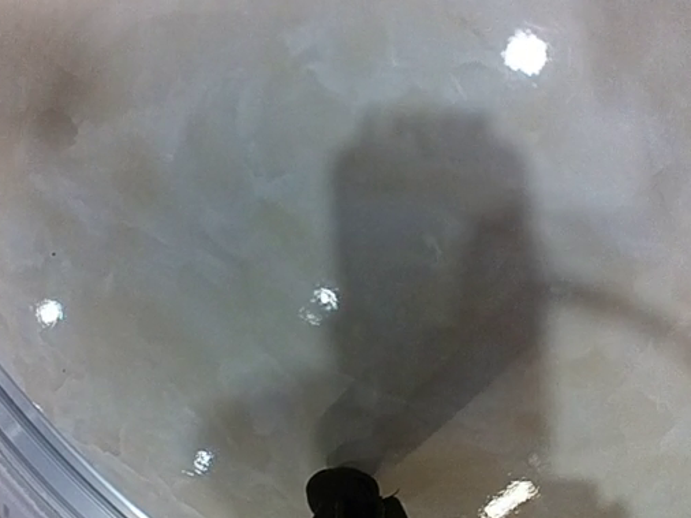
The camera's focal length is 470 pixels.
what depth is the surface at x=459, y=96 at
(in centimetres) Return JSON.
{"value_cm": 7.9}
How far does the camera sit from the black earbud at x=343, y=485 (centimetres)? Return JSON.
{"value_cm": 10.1}
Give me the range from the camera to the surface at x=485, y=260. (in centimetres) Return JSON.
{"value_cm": 8.4}
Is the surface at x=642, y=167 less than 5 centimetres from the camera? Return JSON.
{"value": false}
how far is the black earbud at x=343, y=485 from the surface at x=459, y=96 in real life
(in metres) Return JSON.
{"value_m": 0.088}
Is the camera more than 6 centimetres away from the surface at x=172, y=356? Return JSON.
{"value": true}
